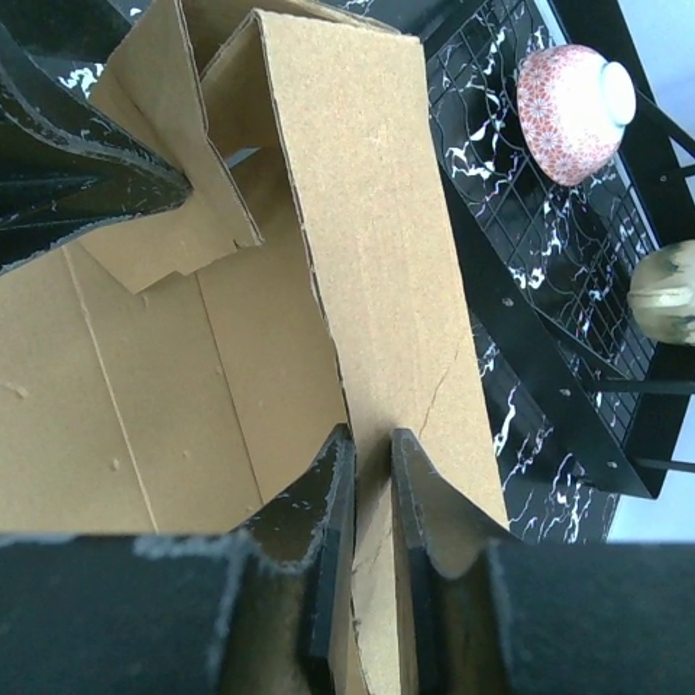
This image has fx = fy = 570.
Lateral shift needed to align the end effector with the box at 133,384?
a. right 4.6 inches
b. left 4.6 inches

b. left 4.6 inches

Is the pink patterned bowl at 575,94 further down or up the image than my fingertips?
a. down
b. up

b. up

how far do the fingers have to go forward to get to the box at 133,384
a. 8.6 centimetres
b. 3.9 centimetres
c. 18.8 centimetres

a. 8.6 centimetres

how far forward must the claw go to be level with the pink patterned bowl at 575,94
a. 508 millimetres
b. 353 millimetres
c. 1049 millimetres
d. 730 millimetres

b. 353 millimetres

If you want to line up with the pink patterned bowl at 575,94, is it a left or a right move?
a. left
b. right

b. right

